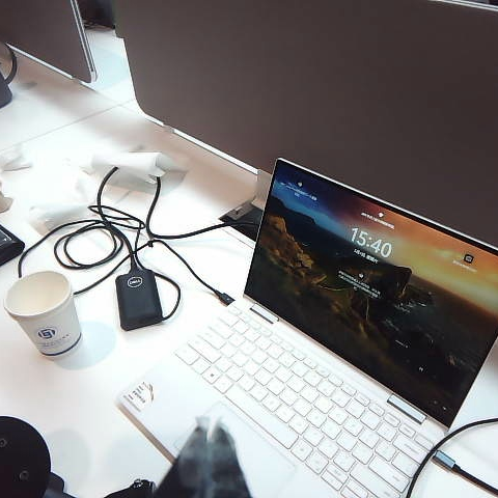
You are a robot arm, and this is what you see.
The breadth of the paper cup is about 2.7 in.
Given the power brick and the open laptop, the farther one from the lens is the power brick.
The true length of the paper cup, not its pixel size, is 4.4 in.
